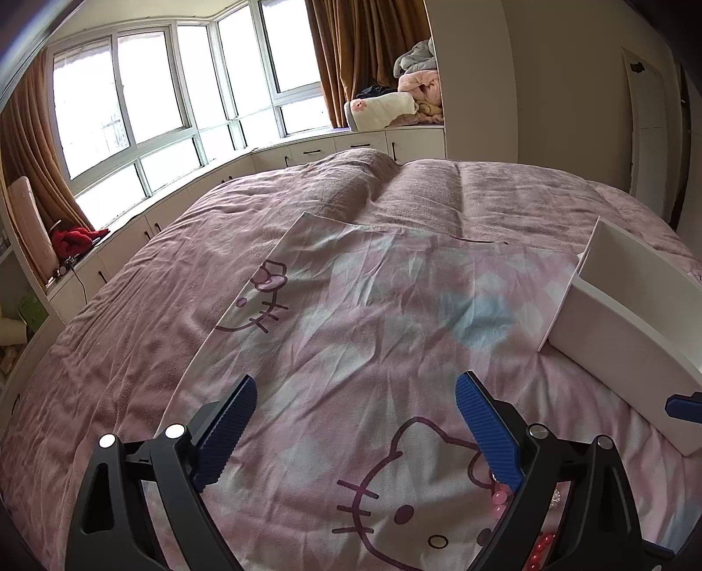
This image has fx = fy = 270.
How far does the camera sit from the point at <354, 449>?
Roughly 7.2 in.
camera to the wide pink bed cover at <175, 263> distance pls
Roughly 21.4 in.
